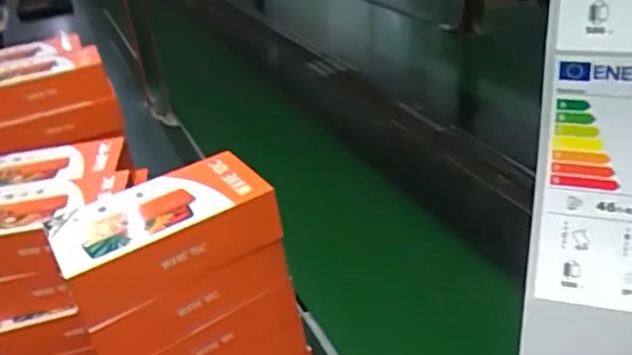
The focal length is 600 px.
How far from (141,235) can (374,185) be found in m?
0.991

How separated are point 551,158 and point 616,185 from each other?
2.5 cm

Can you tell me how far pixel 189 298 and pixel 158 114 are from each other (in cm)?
85.2

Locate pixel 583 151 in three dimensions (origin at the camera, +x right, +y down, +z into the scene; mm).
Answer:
(99, -10, 221)

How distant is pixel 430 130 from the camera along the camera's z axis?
1209 millimetres

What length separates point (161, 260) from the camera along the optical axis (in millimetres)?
495

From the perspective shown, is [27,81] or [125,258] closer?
[125,258]

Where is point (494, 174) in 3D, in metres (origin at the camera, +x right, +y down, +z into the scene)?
(0.326, -0.006, 1.091)

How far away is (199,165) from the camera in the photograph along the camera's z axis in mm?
565

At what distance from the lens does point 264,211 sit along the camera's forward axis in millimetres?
529

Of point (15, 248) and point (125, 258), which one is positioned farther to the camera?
point (15, 248)

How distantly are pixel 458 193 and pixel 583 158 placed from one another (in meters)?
0.979

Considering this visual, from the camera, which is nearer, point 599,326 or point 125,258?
point 599,326

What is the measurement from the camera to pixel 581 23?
20.6cm

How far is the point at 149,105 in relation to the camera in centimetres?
131.9

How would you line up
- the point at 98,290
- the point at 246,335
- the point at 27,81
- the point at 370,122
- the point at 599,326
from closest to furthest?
1. the point at 599,326
2. the point at 98,290
3. the point at 246,335
4. the point at 27,81
5. the point at 370,122

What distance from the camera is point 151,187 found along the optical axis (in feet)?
1.785

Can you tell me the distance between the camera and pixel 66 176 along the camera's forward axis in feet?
2.283

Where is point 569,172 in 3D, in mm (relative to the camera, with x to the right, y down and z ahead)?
(97, -2, 228)

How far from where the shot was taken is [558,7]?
21.0 centimetres

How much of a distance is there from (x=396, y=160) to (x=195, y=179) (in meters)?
0.808

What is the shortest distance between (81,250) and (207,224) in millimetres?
102

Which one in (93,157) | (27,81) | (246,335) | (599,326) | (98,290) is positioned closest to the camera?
(599,326)
